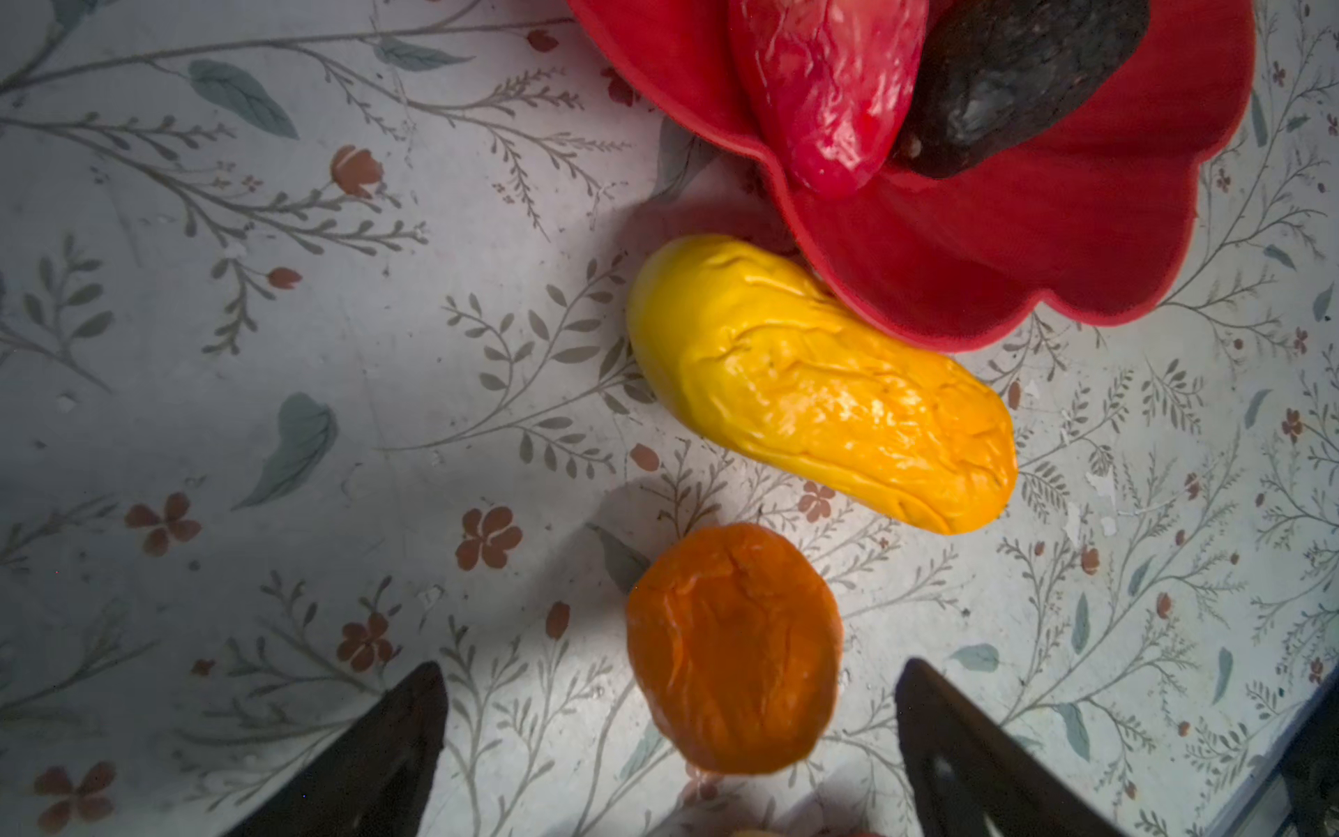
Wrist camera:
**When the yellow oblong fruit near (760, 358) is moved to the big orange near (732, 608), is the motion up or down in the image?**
down

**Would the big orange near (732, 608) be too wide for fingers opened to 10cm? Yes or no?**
no

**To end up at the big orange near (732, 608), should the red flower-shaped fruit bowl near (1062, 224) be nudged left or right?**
left

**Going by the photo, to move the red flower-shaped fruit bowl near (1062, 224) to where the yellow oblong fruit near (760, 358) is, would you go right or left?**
left

